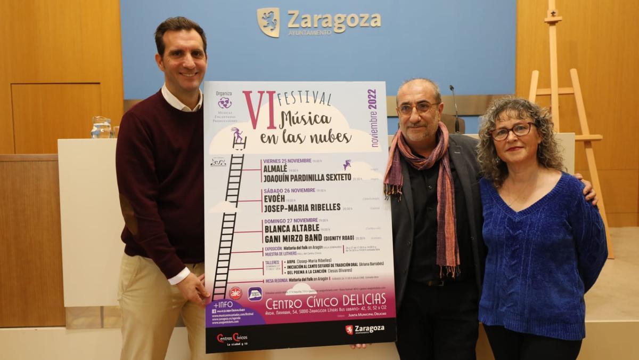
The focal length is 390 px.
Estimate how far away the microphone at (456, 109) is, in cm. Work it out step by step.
Opposite edges: (452, 84), (458, 133)
Actual size parallel to the image plane ≈ 31.4 cm
Size in pixels = √((458 - 452)² + (133 - 84)²) = 49 px
Depth = focal length × actual size / size in pixels = 390 × 31.4 / 49 = 249.9 cm
